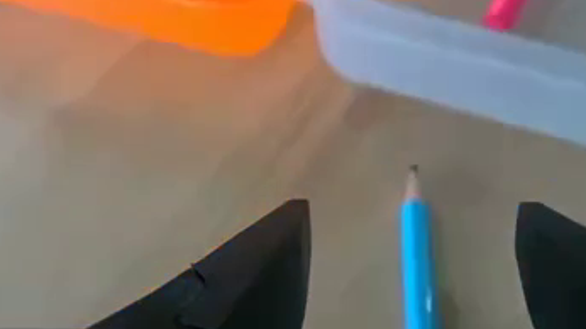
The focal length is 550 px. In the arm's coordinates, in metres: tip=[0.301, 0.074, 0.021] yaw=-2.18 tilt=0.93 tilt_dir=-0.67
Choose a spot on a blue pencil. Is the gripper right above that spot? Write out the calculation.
Blue pencil: at (419, 272)
Spot straight below the gripper: (404, 279)
Gap right in the image ≈ 0.003 m
Gap up in the image ≈ 0.002 m
Image right, in the arm's axes = (cos(yaw), sin(yaw)) = (cos(-2.18), sin(-2.18)) = (-0.572, -0.820)
Image up, in the arm's axes = (-sin(yaw), cos(yaw)) = (0.820, -0.572)
Move = gap right × image right + gap up × image up = 0.003 × (-0.572, -0.820) + 0.002 × (0.820, -0.572) = (0.000, -0.004) m
Target = tip + move = (0.301, 0.074) + (0.000, -0.004) = (0.301, 0.070) m
Distance to move = √(0.000² + (-0.004)²) = 0.004 m
Lined up (within 0.02 m)? 0.004 < 0.02, so yes
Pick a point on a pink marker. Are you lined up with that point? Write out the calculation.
Pink marker: at (505, 9)
Spot straight below the gripper: (404, 279)
Gap right in the image ≈ 0.034 m
Gap up in the image ≈ 0.084 m
Image right, in the arm's axes = (cos(yaw), sin(yaw)) = (cos(-2.18), sin(-2.18)) = (-0.572, -0.820)
Image up, in the arm's axes = (-sin(yaw), cos(yaw)) = (0.820, -0.572)
Move = gap right × image right + gap up × image up = 0.034 × (-0.572, -0.820) + 0.084 × (0.820, -0.572) = (0.049, -0.076) m
Target = tip + move = (0.301, 0.074) + (0.049, -0.076) = (0.350, -0.002) m
Distance to move = √(0.049² + (-0.076)²) = 0.090 m
Lined up (within 0.02 m)? 0.090 ≥ 0.02, so no
